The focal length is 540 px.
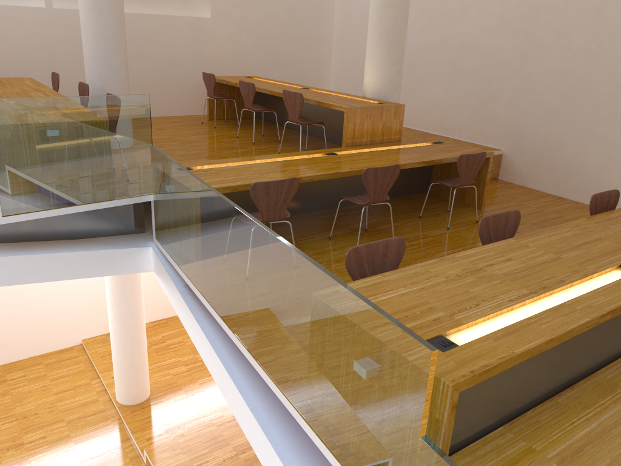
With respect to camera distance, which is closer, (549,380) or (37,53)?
(549,380)

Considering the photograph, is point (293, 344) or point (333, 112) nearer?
point (293, 344)

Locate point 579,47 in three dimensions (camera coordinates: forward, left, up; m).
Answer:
(5.74, -2.87, 1.99)

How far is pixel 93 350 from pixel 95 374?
54 centimetres

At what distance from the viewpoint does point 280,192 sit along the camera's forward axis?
12.1 ft

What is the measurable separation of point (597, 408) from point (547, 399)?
182 mm

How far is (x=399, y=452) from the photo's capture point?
183 cm

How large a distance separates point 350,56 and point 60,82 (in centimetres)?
440

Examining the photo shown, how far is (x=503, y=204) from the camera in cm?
578

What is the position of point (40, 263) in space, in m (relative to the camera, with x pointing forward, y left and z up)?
(3.85, 1.93, -0.21)

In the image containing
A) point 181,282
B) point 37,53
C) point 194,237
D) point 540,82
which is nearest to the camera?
point 194,237

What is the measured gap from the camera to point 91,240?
14.0 feet

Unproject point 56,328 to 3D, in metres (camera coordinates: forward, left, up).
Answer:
(7.94, 3.75, -1.41)

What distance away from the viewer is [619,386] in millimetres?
2293

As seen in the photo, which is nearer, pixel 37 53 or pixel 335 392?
pixel 335 392

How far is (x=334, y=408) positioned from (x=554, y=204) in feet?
15.2

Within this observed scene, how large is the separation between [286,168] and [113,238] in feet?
4.98

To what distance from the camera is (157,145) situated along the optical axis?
5989 mm

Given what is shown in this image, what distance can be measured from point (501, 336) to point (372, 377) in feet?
1.74

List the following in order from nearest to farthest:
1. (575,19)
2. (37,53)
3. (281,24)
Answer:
1. (575,19)
2. (37,53)
3. (281,24)

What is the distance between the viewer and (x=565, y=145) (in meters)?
6.05

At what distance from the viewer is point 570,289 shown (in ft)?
8.21

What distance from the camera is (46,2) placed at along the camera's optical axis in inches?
259
